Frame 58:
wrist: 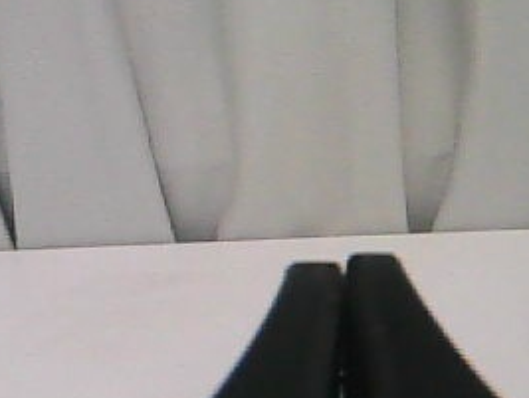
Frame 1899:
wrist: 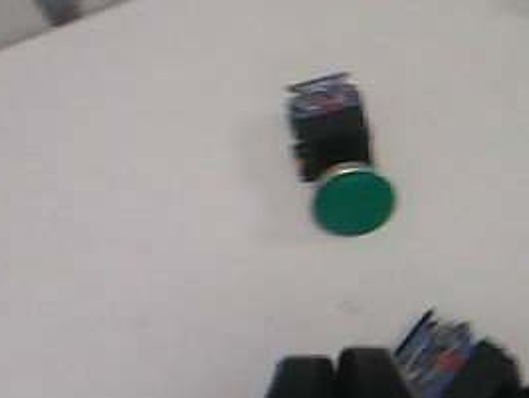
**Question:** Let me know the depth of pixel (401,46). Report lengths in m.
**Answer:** 0.492 m.

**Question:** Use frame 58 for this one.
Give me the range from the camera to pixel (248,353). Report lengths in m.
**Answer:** That's 0.101 m.

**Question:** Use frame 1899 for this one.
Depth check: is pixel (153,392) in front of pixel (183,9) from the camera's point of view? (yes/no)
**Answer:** yes

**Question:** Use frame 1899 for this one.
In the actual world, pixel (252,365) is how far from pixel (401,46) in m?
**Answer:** About 0.190 m.

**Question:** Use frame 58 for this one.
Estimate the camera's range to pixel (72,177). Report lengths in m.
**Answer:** That's 0.697 m.

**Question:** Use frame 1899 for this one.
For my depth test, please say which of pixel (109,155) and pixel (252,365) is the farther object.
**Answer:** Pixel (109,155).

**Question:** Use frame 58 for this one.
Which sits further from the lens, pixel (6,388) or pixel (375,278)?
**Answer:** I think pixel (6,388).

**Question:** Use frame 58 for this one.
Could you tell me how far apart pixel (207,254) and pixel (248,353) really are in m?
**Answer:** Estimated: 0.610 m.

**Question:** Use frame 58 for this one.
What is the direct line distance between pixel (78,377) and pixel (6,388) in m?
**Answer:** Around 0.038 m, point to point.

